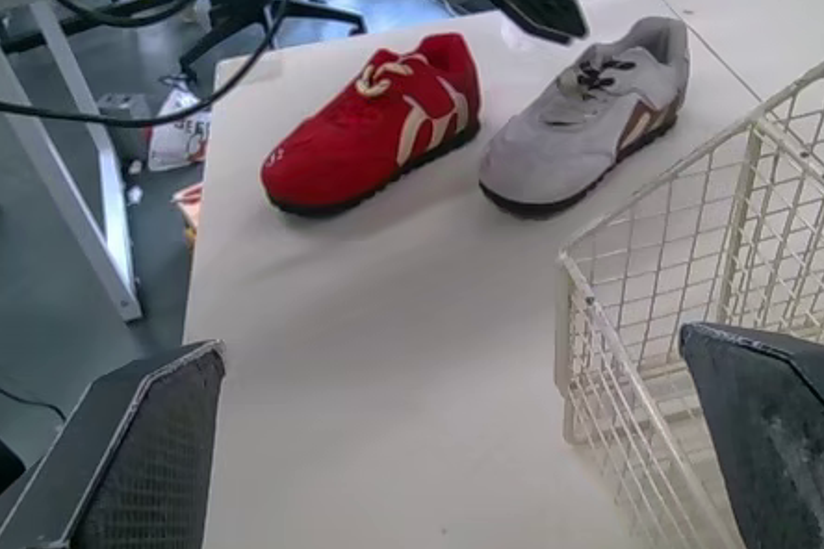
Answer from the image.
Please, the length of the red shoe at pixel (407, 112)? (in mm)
157 mm.

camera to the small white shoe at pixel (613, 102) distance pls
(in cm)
43.5 cm.

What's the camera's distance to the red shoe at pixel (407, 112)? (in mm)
455 mm.

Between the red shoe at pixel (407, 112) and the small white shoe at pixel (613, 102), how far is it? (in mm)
125 mm.

